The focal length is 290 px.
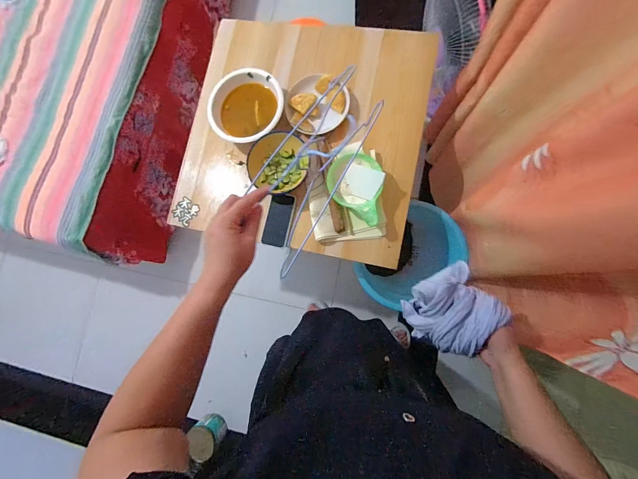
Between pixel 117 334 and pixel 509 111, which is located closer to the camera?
pixel 509 111

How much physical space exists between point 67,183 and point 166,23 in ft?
2.418

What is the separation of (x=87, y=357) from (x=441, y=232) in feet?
5.659

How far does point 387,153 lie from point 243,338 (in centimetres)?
103.3

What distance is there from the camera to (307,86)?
84.7 cm

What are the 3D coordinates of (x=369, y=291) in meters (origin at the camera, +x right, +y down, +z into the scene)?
(0.158, 0.164, 0.907)

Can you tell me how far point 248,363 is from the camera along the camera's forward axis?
132.1 cm

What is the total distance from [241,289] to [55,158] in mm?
830

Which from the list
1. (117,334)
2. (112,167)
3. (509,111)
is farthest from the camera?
(117,334)

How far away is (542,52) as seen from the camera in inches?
21.26

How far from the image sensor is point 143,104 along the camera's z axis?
1.122m

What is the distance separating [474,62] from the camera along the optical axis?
80.9 centimetres

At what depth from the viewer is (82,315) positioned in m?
1.449

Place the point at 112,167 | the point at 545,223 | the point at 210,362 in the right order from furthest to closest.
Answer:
the point at 210,362 → the point at 112,167 → the point at 545,223

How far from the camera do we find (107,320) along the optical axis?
1.491 metres

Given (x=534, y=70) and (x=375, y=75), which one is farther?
(x=375, y=75)

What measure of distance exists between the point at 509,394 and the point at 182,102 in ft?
4.901

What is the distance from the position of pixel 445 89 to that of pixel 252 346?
1393 millimetres

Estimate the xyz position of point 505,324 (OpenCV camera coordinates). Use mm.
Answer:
(276, 126, 428)

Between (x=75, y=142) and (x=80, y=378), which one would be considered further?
(x=80, y=378)

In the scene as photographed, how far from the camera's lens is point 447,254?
910 millimetres

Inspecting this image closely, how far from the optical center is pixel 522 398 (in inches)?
15.87

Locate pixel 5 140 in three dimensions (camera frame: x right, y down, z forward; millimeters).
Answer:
(-1118, -355, 1030)
